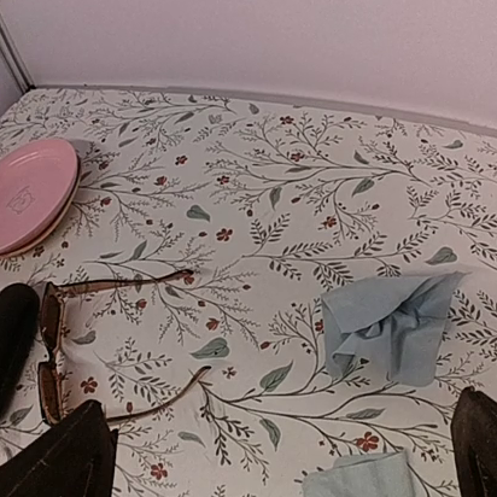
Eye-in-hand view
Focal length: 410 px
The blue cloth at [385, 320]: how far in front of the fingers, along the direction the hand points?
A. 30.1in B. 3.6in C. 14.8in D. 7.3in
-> D. 7.3in
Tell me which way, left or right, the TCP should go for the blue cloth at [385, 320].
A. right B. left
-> A. right
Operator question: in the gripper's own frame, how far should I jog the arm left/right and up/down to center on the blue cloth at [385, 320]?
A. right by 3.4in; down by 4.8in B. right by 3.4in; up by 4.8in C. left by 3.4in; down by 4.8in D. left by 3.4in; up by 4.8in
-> A. right by 3.4in; down by 4.8in
